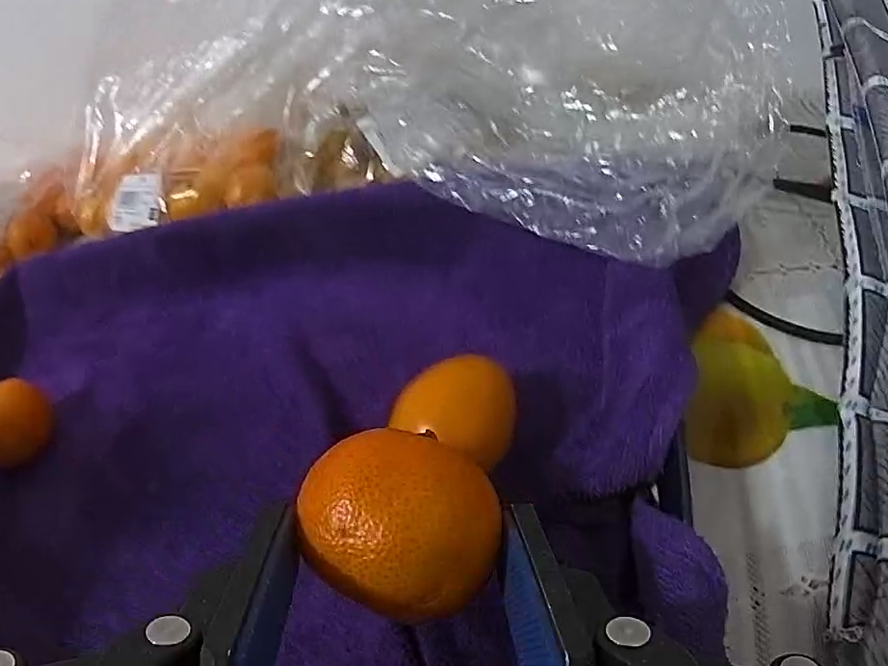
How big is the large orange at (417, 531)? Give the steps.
Actual span ≈ 4.0 cm
Opposite edges: (305, 477), (491, 567)
Apparent span = √((491 - 305)² + (567 - 477)²) = 207 px
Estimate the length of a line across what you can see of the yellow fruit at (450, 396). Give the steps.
Actual span ≈ 2.9 cm
Opposite edges: (412, 380), (513, 425)
Apparent span = √((513 - 412)² + (425 - 380)²) = 111 px
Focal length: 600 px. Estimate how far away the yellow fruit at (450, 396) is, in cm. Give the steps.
Depth = focal length × actual span / apparent span = 600 × 2.9 / 111 = 15.7 cm
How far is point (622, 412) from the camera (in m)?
0.14
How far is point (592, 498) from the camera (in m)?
0.14
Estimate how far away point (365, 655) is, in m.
0.13
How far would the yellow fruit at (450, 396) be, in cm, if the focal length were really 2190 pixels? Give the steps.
Depth = focal length × actual span / apparent span = 2190 × 2.9 / 111 = 57.2 cm
